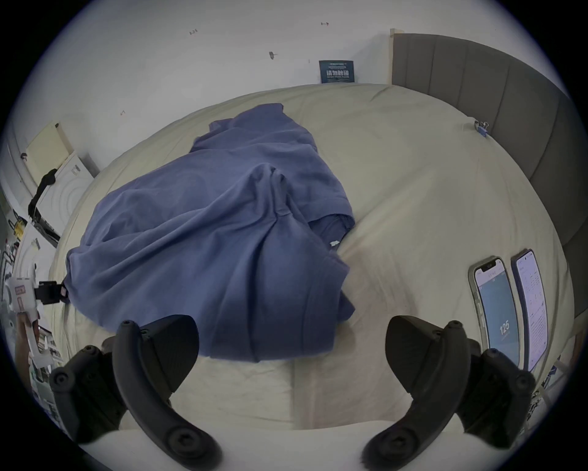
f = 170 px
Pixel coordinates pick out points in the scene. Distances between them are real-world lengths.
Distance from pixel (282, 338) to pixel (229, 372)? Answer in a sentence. My estimate is 5.8 cm.
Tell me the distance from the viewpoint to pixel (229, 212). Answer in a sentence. I'd estimate 21.0 cm.
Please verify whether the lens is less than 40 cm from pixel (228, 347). yes
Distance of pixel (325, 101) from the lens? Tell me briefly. Approximately 34.7 cm.
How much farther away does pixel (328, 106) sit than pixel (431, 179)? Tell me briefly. About 15.7 cm further away.
